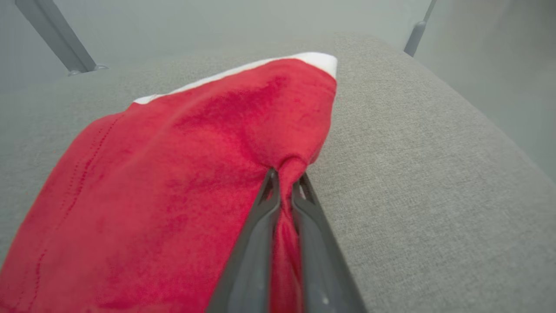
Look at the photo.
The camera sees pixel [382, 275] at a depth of 128 millimeters.
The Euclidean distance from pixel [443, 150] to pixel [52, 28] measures 770 millimeters.
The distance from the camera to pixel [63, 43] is 485 millimeters.
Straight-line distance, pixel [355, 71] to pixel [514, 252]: 216 millimeters.
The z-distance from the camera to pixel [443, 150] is 186 millimeters.
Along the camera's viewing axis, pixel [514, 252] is 136 millimeters out.
